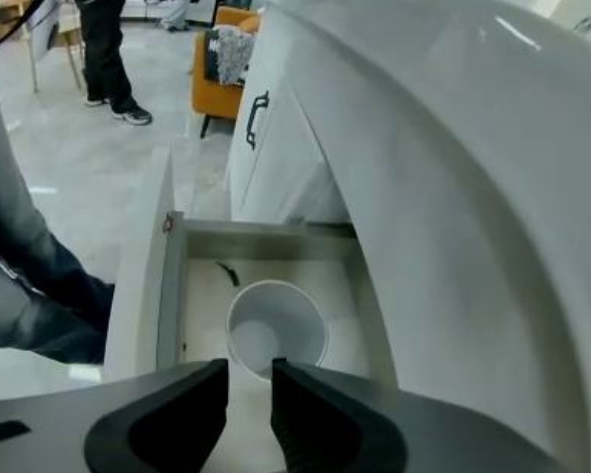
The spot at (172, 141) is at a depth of 1.135 m.
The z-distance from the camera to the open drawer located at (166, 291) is 0.157 m.
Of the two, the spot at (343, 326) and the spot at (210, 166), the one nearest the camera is the spot at (343, 326).
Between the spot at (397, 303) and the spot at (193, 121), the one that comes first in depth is the spot at (397, 303).
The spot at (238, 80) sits 0.976 m from the camera.
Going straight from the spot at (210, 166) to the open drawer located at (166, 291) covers 1.129 m.
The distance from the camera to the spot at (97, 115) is 1.037 m.
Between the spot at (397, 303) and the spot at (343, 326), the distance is 0.163 m.
